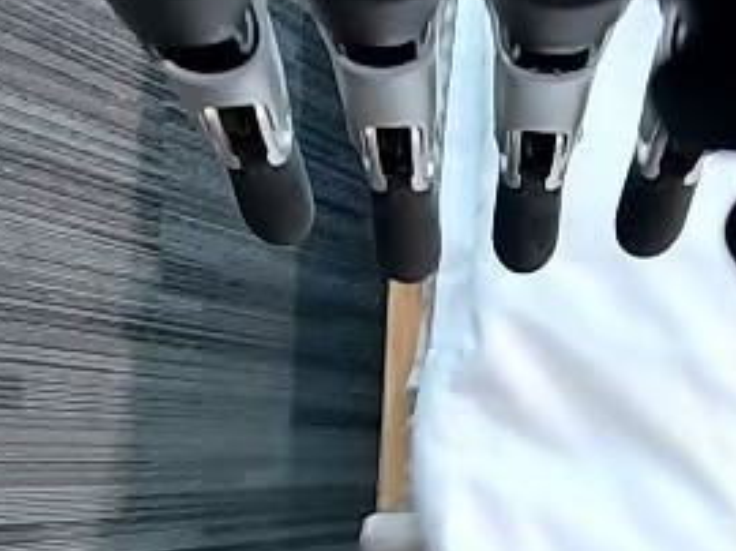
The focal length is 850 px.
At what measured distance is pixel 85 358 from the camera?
730 mm

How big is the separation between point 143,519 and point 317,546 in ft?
0.701

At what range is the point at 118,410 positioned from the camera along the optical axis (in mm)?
749

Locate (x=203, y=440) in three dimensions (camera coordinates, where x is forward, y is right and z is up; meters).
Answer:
(0.807, -0.149, -0.152)

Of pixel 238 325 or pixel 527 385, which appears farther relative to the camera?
pixel 238 325

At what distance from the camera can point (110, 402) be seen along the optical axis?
0.743 m

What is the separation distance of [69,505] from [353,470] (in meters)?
0.320

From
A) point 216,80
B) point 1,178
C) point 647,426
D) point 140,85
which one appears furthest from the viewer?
point 140,85

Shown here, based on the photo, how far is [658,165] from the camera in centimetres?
15.8

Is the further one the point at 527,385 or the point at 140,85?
the point at 140,85

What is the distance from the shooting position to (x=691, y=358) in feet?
1.587

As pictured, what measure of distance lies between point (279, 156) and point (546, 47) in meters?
0.050

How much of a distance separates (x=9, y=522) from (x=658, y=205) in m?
0.637

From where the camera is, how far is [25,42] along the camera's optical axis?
2.346 feet

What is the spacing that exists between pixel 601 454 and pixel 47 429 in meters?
0.438

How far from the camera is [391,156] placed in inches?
6.50

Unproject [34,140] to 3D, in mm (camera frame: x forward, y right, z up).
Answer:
(713, -237, 91)

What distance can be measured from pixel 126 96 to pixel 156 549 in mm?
376

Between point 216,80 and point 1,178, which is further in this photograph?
point 1,178

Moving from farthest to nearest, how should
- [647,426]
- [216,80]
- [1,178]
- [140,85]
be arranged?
[140,85] > [1,178] > [647,426] > [216,80]

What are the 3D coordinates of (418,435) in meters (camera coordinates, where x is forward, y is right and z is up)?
(0.543, 0.031, -0.101)

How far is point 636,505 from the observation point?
1.560ft

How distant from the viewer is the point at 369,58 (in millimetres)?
145
